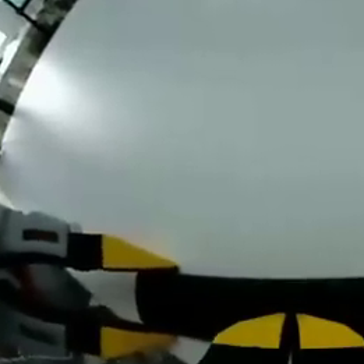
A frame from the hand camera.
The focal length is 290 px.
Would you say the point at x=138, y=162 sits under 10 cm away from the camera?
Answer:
nope
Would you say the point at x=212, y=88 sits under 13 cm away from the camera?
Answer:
nope
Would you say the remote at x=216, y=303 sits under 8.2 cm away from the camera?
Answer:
nope
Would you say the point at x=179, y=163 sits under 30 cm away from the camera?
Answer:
yep
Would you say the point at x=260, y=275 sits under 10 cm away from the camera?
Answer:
nope
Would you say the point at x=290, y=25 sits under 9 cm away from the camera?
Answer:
nope
